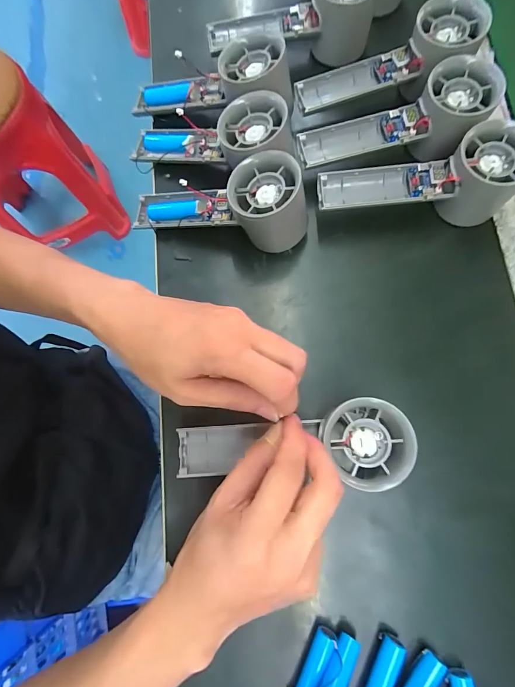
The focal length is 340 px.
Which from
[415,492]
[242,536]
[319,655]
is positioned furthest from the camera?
[415,492]

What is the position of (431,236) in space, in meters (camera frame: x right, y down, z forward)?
(0.160, -0.098, 0.313)

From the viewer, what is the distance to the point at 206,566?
0.572 ft

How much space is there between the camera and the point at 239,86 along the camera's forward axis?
28.3 cm

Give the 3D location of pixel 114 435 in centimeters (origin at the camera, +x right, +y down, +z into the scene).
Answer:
(-17.0, 11.0, 39.3)

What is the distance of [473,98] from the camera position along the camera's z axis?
0.924 ft

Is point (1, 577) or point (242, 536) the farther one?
point (1, 577)

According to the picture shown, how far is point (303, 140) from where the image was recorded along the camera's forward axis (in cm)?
30.1

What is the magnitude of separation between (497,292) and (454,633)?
0.26 metres

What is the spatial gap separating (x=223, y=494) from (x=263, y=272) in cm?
19.4

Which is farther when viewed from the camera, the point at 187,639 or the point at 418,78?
the point at 418,78

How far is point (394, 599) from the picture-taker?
239mm

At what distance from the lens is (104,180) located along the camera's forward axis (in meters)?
1.08

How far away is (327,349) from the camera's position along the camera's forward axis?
0.29 m

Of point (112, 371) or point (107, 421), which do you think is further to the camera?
point (112, 371)

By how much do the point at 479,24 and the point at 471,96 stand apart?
63 millimetres

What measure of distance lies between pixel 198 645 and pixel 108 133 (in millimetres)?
1848

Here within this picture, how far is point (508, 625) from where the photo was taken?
22.8 cm

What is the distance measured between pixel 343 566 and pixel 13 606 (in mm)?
320

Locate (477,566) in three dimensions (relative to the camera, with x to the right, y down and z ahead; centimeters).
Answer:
(16.0, 16.4, 24.0)

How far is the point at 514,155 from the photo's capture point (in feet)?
0.86

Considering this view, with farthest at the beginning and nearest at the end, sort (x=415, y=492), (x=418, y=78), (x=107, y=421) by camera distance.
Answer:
(x=107, y=421) → (x=418, y=78) → (x=415, y=492)

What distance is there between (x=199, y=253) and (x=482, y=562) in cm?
33.4
